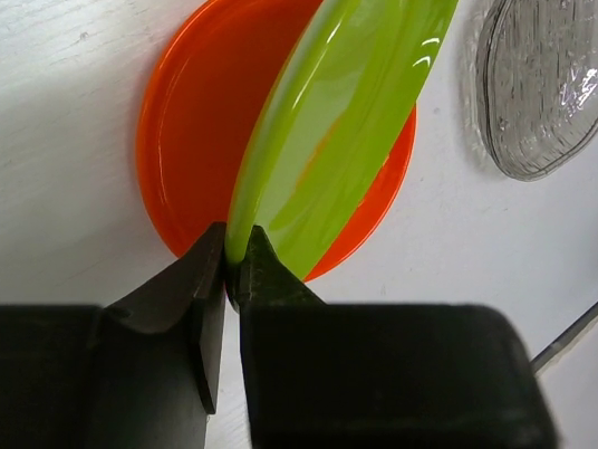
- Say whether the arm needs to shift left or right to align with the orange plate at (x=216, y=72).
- left
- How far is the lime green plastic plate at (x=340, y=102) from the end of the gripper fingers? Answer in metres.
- 0.068 metres
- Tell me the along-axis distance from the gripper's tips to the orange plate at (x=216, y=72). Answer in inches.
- 3.0 inches
